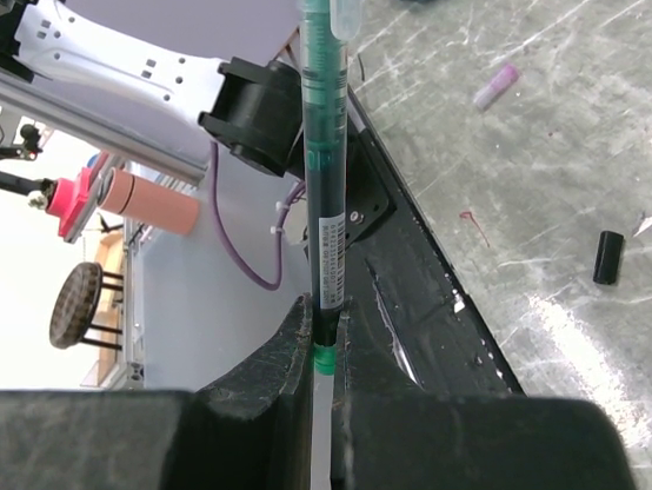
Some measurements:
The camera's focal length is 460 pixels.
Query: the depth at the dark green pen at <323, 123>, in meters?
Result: Looks like 0.102 meters.
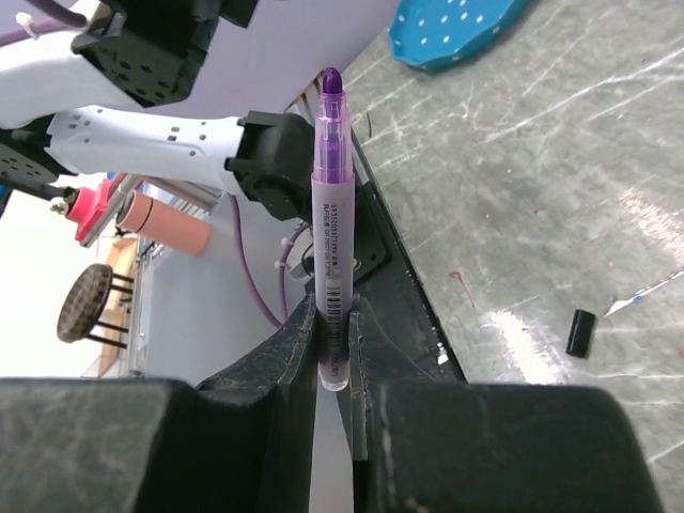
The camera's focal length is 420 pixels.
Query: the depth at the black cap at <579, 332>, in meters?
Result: Looks like 0.277 meters.
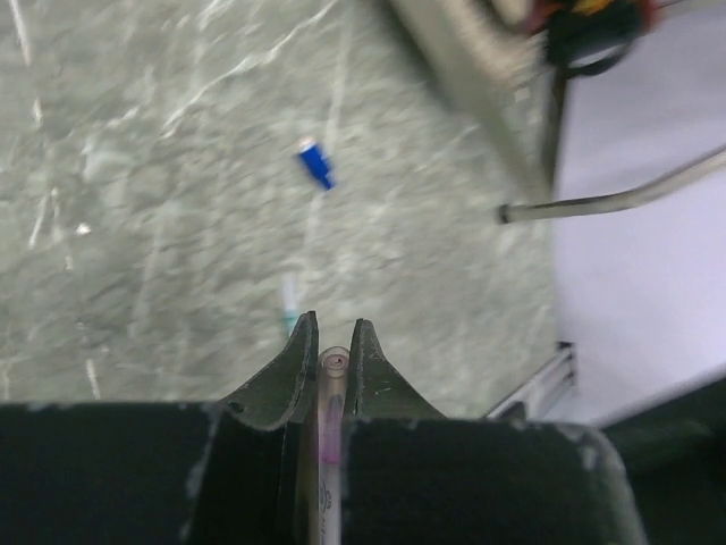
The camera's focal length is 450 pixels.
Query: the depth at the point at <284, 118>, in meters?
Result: Looks like 0.300 meters.
